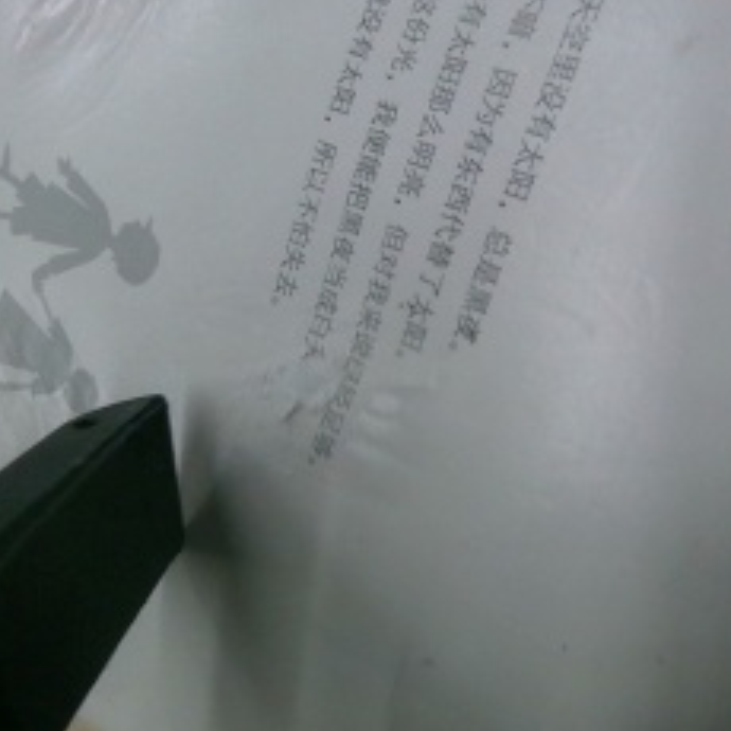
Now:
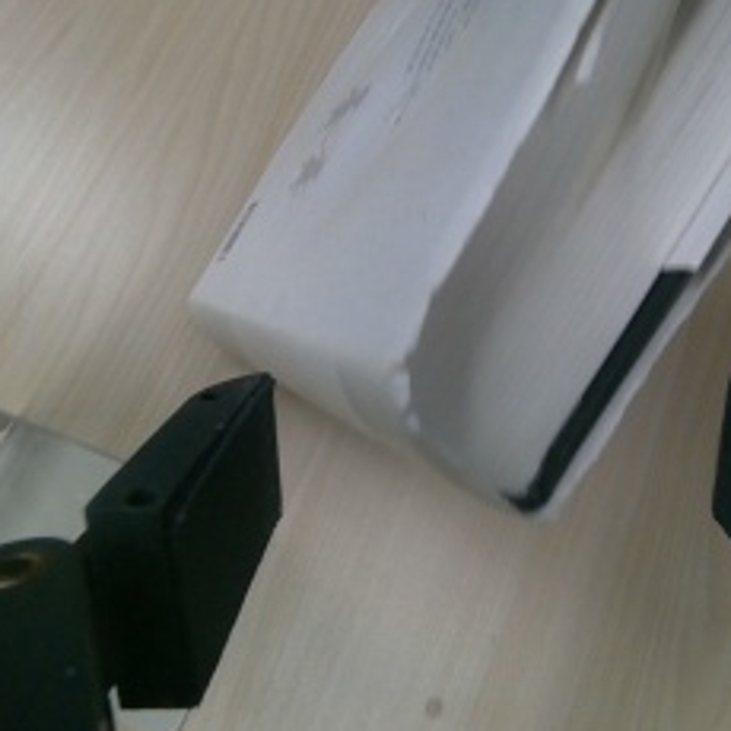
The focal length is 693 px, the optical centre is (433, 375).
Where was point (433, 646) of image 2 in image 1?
out of view
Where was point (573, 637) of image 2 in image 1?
out of view
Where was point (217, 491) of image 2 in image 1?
on the gripper
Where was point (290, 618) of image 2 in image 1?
out of view
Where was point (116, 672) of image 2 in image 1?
on the gripper
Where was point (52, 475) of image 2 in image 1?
out of view
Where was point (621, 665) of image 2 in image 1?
out of view
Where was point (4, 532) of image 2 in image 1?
out of view
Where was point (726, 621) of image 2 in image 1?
out of view
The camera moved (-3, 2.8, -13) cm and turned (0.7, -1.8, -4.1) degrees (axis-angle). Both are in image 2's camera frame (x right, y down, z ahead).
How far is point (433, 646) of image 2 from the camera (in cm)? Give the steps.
Match in image 1: out of view, so can't triangulate
Depth by eye ≈ 24.2 cm
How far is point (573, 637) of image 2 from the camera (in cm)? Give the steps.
Match in image 1: out of view, so can't triangulate
Depth by eye ≈ 23.5 cm
